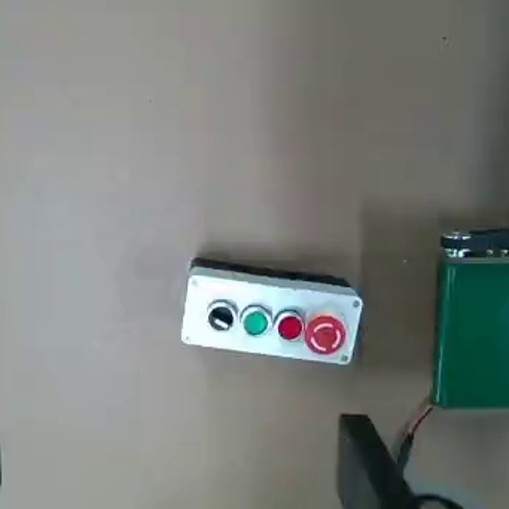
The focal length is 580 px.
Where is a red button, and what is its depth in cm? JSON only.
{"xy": [325, 331], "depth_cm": 54.3}
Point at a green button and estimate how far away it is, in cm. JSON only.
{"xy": [255, 320], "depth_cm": 55.3}
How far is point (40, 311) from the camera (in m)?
0.633
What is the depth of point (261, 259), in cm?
62.0
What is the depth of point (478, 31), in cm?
57.1
